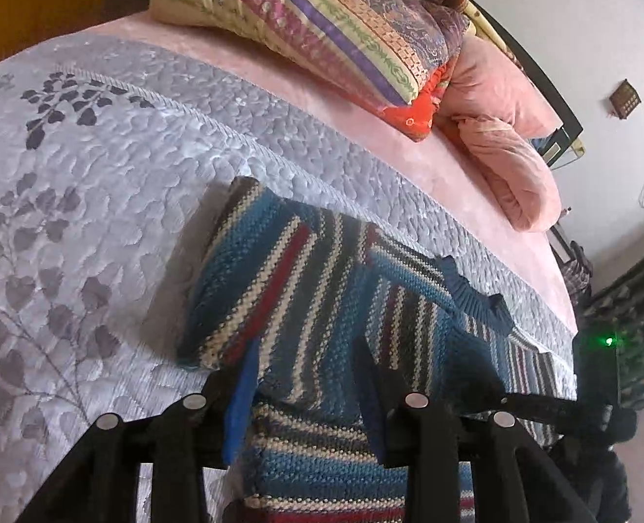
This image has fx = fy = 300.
How much further away from here is the spot at pixel <134, 150> than the quilt near <74, 208> in centimetres? 5.2 centimetres
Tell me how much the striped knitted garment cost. Can't tell from the photo.
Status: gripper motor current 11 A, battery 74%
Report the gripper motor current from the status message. The gripper motor current is 11 A.
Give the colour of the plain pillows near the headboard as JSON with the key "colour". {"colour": "pink"}
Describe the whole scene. A striped knitted sweater lies partly folded on a bed with a grey, leaf-patterned quilt and pink bedding. Pink and colourful patterned pillows sit towards the dark headboard, by a pale wall. Black gripper parts reach in from the bottom of the view, and a small green light glows on a dark device at the right.
Find the distance between the spot at pixel <347, 304> and the camera. Report lengths in centimetres. 24.5 centimetres
